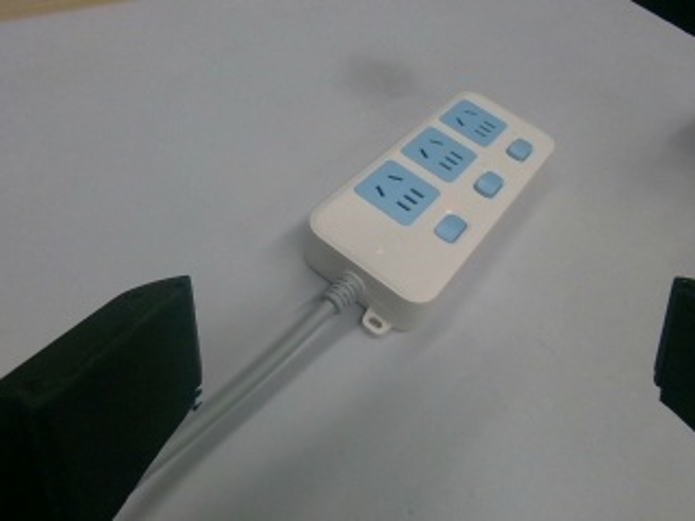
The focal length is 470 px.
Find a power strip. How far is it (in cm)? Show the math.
Pixel: (402, 224)
Opposite edges: (371, 163), (476, 247)
Size in the image = sqrt((476 - 371)**2 + (247 - 163)**2) = 134 px
Physical size ~ 7.1 cm
Distance from the camera = focal length * physical size / size in the image = 470 * 7.1 / 134 = 24.9 cm
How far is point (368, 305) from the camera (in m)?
0.221
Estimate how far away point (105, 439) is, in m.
0.063
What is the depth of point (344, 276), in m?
0.215
